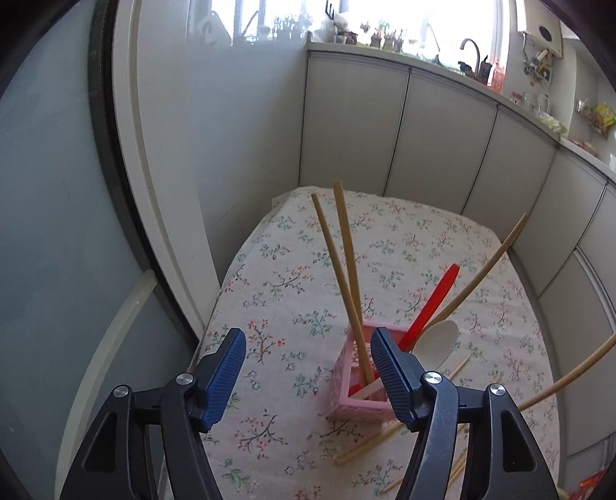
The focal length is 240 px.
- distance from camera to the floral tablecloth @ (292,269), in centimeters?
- Roughly 37.9cm.
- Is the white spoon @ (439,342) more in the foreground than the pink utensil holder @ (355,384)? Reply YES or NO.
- YES
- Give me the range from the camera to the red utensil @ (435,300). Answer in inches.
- Approximately 7.1in.
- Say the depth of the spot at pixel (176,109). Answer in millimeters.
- Somewhere near 139mm.
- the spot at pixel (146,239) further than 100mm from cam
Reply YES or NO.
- YES
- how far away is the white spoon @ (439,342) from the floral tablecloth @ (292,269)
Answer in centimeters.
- That's roughly 26.0cm.
